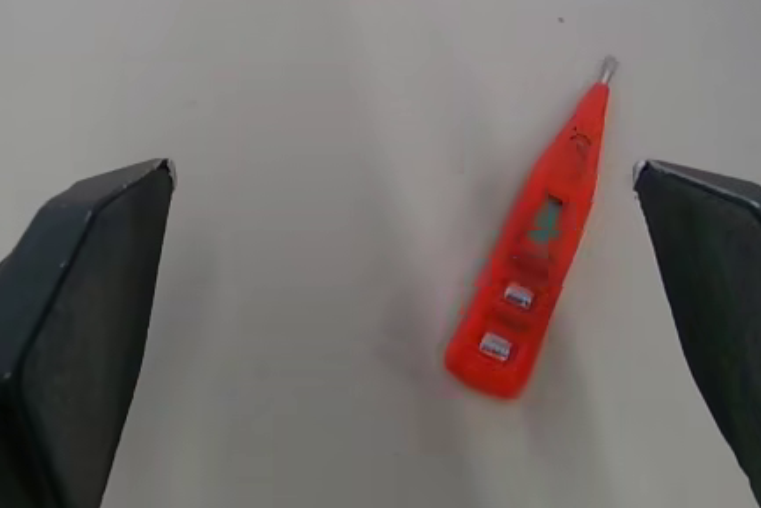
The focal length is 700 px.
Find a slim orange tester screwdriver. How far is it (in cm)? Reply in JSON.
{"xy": [498, 340], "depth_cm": 15.3}
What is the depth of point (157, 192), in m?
0.10
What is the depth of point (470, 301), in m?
0.16
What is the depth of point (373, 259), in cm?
16.8
